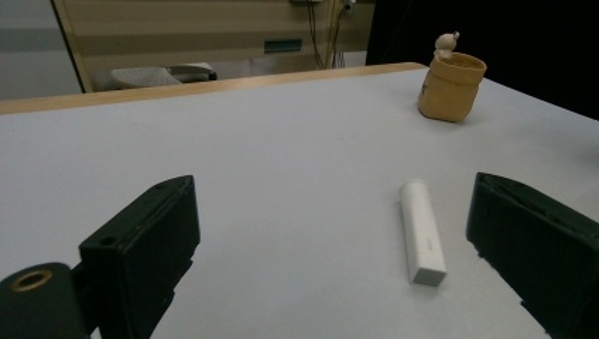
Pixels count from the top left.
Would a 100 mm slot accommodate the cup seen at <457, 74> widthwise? yes
